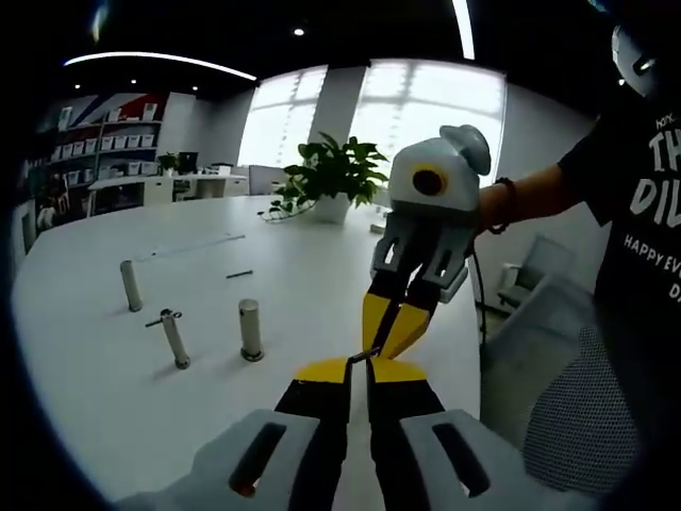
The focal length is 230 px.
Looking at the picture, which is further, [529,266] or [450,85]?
[450,85]

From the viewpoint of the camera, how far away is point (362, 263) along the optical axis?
0.54 meters

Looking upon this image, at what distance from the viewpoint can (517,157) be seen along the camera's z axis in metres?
1.73

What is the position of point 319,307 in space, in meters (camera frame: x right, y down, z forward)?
(-0.051, 0.072, 0.327)

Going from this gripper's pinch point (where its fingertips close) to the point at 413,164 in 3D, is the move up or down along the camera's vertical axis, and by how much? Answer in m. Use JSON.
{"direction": "up", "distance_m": 0.126}

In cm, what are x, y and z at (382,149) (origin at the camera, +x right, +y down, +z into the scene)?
(33.7, -127.8, 241.1)

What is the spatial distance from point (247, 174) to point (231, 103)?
218.6 cm

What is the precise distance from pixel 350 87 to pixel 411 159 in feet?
10.24

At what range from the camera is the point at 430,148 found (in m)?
0.14

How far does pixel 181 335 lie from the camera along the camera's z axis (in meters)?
0.19

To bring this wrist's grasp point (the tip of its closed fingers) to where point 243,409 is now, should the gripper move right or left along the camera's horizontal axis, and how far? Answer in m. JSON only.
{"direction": "left", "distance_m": 0.098}

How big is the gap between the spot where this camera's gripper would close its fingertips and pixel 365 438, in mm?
96

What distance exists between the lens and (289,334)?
253mm

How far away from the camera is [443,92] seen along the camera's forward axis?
1914 mm

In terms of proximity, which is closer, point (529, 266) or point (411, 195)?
point (411, 195)

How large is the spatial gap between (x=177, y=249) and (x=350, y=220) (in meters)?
0.77

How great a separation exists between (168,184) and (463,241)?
3.15 m

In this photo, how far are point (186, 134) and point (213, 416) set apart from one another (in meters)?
6.03

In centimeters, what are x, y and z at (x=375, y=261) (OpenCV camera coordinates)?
(1.7, 0.2, 18.2)

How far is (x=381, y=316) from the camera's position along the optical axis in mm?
153

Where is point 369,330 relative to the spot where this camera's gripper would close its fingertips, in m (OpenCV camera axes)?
(0.008, -0.008, 0.036)

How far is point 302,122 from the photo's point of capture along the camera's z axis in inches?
114.93

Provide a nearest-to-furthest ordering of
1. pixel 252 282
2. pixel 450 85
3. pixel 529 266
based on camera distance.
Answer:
pixel 252 282, pixel 529 266, pixel 450 85

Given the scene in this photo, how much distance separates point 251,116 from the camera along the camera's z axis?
344.9 centimetres

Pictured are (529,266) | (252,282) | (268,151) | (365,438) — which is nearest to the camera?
(365,438)

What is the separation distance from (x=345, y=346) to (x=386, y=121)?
2.71 meters

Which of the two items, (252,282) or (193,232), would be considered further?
(193,232)
